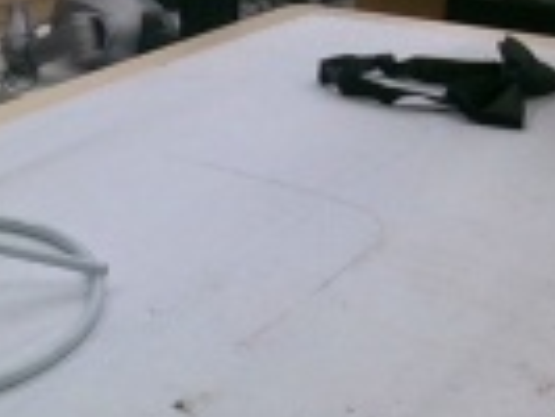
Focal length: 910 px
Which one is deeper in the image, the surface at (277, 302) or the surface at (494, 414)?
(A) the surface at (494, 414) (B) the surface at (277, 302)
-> (B) the surface at (277, 302)
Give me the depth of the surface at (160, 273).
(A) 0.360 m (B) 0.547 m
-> (A) 0.360 m
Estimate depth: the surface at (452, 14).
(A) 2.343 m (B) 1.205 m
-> (A) 2.343 m
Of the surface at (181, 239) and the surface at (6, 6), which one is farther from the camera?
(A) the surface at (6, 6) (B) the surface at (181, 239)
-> (A) the surface at (6, 6)
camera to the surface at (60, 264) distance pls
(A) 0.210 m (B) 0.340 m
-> (B) 0.340 m
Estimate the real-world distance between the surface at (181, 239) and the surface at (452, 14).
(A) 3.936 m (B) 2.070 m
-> (B) 2.070 m
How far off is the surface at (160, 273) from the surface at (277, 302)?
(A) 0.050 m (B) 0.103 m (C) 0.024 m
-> (A) 0.050 m
